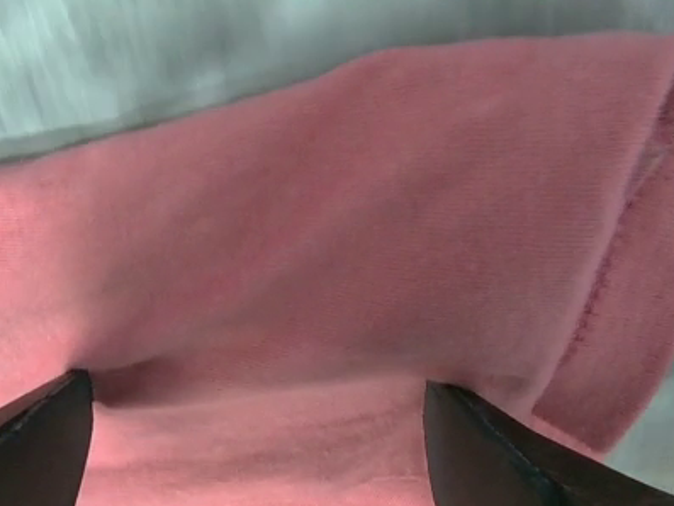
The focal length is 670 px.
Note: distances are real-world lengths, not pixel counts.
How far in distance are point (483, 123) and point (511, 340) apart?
0.042 meters

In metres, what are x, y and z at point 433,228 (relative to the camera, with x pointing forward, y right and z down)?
(0.124, 0.017, -0.004)

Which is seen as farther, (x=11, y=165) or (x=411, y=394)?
(x=411, y=394)

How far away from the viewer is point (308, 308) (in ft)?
0.426

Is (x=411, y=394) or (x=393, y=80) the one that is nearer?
(x=393, y=80)

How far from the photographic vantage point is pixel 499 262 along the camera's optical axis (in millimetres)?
124

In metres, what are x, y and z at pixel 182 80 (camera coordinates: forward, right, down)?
(0.114, -0.026, -0.029)

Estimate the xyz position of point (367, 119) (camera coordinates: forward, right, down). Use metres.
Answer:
(0.116, 0.005, -0.022)

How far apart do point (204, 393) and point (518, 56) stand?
0.087 metres

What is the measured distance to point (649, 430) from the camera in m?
0.153

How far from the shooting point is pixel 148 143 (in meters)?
0.118

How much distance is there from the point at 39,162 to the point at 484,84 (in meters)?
0.080

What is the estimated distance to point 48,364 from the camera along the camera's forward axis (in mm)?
138

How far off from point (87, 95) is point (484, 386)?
9.4 centimetres

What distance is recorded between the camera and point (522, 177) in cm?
11.9

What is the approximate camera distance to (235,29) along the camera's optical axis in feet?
0.361

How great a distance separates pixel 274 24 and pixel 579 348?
0.085m

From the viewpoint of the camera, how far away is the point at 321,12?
0.357 feet

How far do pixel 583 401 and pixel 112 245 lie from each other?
0.332ft

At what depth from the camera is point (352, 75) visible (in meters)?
0.113

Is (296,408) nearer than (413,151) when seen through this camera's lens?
No
